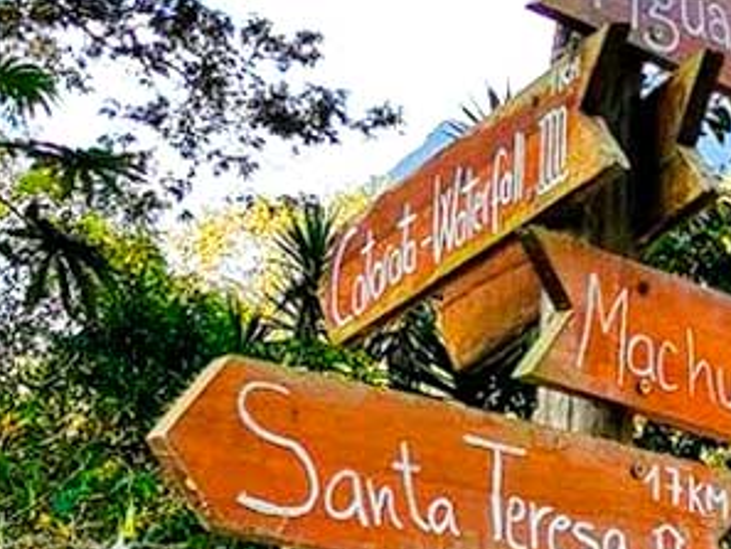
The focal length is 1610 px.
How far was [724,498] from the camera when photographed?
2001 millimetres

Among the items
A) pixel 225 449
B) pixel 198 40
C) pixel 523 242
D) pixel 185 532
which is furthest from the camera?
pixel 198 40

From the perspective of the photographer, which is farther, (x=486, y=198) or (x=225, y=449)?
(x=486, y=198)

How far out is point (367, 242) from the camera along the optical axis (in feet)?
6.82

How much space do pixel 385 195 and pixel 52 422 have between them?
4489mm

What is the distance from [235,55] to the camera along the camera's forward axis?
926 centimetres

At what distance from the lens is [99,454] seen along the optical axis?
19.6 feet

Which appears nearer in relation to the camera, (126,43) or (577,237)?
(577,237)

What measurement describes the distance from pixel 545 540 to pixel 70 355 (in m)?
5.42

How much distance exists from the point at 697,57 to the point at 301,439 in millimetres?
762

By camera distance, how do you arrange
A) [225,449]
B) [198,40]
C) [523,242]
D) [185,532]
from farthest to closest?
1. [198,40]
2. [185,532]
3. [523,242]
4. [225,449]

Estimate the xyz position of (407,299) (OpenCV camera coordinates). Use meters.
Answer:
(0.05, 0.03, 2.07)

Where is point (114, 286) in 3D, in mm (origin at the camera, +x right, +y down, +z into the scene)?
(-1004, 49, 6665)

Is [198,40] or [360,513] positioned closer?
[360,513]

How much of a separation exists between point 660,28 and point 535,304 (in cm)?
41

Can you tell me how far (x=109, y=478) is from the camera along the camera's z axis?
513cm

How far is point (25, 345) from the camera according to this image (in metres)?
8.54

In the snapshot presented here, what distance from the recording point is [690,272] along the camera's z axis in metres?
5.37

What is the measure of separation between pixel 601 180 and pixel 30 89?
366cm

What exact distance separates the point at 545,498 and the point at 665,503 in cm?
19

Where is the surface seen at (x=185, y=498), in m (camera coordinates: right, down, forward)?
(-0.17, 0.22, 1.59)

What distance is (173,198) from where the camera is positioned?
9545 mm

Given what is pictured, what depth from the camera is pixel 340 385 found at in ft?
5.68
